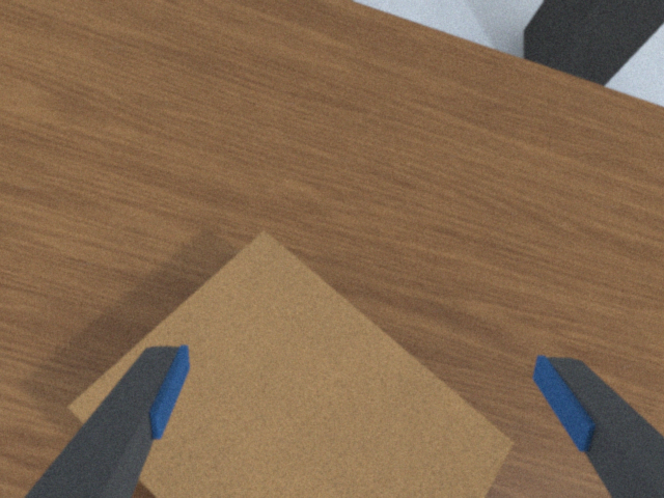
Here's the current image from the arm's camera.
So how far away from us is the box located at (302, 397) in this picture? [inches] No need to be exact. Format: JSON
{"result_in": 12}
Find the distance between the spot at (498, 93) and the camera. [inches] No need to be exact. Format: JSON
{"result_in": 22}
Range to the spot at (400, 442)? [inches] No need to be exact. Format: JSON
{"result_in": 12}
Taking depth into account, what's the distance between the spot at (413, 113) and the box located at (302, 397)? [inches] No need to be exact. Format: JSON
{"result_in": 13}
